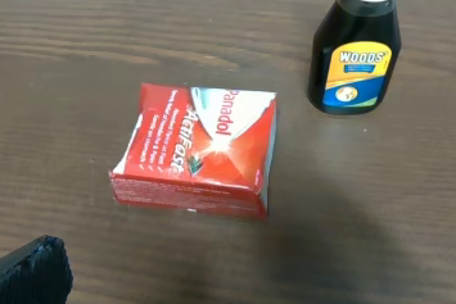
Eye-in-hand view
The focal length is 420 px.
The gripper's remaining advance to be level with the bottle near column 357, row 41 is 6.2 in.
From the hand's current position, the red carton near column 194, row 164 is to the left.
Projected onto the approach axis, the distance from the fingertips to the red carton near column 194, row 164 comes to 4.5 in.
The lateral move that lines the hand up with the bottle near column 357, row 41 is 2.3 in to the right.
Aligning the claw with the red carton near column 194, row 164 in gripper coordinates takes 1.3 in to the left and 2.0 in down.
